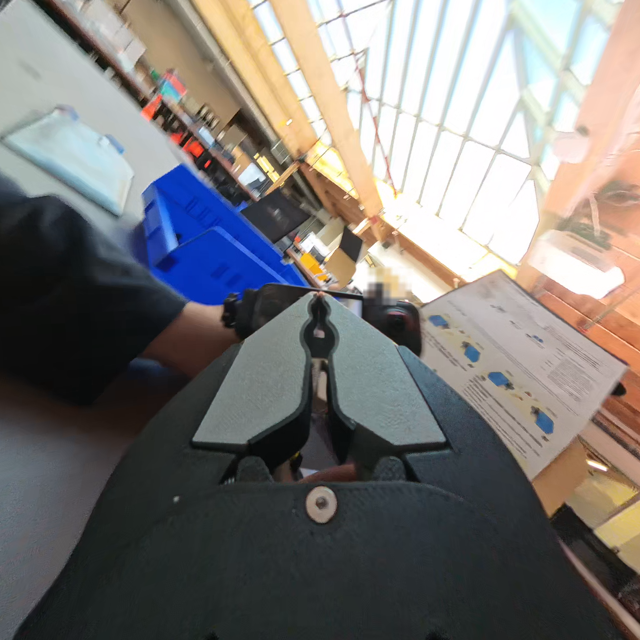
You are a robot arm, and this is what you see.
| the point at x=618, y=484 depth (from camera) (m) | 4.753 |
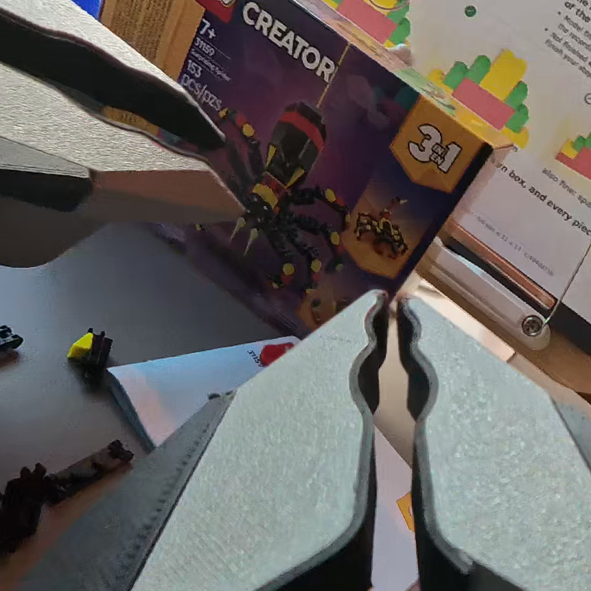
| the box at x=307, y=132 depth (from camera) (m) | 0.264 |
